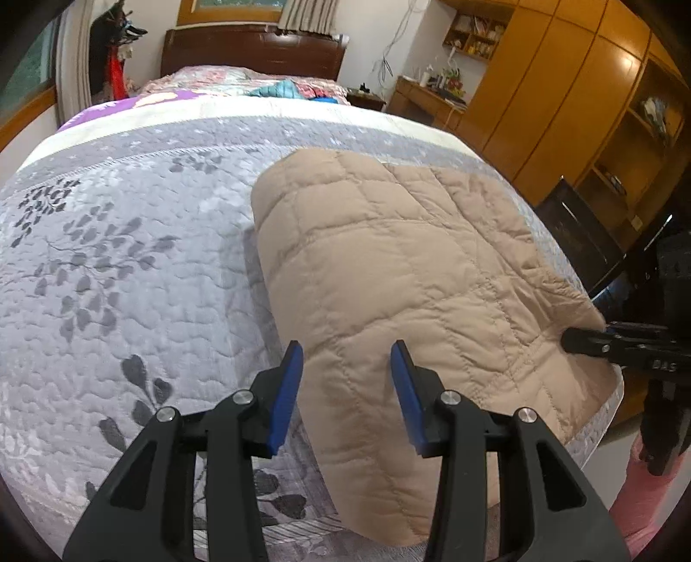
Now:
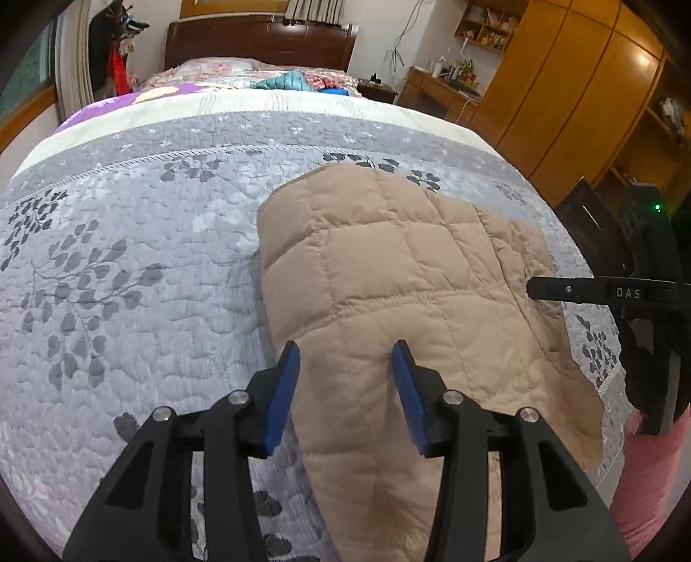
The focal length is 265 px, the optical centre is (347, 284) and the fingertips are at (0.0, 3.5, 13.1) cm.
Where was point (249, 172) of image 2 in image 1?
[248, 166]
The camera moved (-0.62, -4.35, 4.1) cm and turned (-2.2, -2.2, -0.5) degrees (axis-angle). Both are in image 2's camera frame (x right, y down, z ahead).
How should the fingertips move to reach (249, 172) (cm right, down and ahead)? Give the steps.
In image 1: (248, 166)
Lens distortion: too large to triangulate
Depth by eye ≈ 28.9 cm
Right of the camera ≈ -12.1 cm
Down from the camera ≈ -13.8 cm
Offset = (right, down, depth) − fingertips = (-12.1, -13.8, 28.9) − (0.0, 3.5, 13.1) = (-12.1, -17.3, 15.8) cm
Between the fingers? no
